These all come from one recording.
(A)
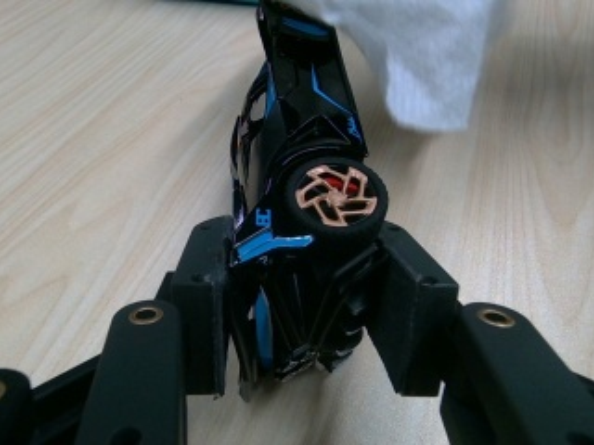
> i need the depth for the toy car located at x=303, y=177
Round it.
approximately 8 centimetres
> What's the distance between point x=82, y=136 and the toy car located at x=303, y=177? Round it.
approximately 16 centimetres
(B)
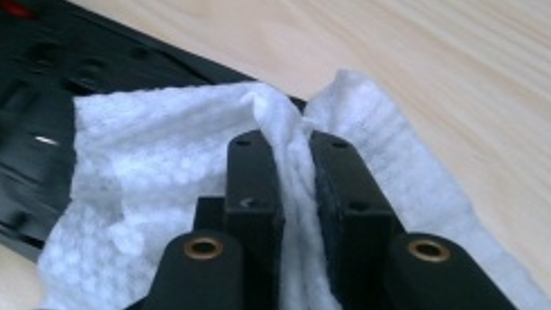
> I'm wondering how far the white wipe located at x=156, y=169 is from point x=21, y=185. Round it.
approximately 5 centimetres
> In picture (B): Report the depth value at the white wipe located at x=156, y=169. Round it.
approximately 9 centimetres
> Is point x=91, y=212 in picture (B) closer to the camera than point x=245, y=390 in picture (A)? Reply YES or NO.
YES
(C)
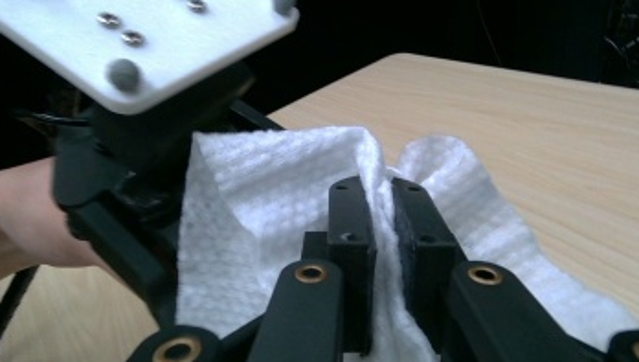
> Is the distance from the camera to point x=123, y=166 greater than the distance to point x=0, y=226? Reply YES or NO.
NO
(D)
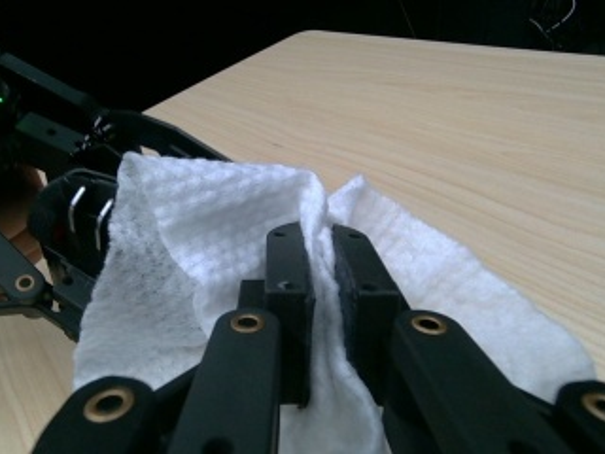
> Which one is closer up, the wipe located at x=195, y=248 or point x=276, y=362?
point x=276, y=362
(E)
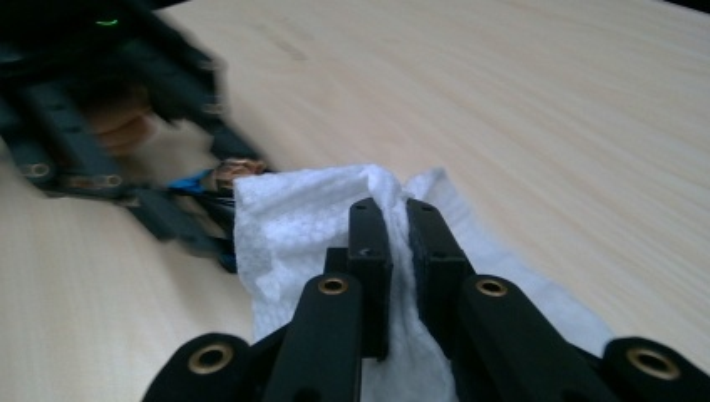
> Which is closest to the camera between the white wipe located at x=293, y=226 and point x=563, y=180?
the white wipe located at x=293, y=226
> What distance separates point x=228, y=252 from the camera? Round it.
approximately 16 centimetres
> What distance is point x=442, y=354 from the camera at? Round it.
approximately 8 centimetres
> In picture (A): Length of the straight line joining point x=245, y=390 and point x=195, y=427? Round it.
approximately 2 centimetres
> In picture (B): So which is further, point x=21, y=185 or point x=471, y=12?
point x=471, y=12
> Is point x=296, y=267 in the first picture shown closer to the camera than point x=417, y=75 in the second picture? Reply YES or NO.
YES
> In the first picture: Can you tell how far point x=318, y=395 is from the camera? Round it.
approximately 12 centimetres
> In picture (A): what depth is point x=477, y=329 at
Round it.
approximately 7 centimetres
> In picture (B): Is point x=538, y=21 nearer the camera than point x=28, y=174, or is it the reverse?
point x=28, y=174
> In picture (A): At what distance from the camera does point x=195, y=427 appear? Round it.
approximately 11 centimetres
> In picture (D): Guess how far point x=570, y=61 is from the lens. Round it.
approximately 39 centimetres
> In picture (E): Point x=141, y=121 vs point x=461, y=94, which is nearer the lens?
point x=141, y=121
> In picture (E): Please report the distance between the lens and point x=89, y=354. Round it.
approximately 17 centimetres
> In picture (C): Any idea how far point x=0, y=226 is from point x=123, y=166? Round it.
approximately 9 centimetres
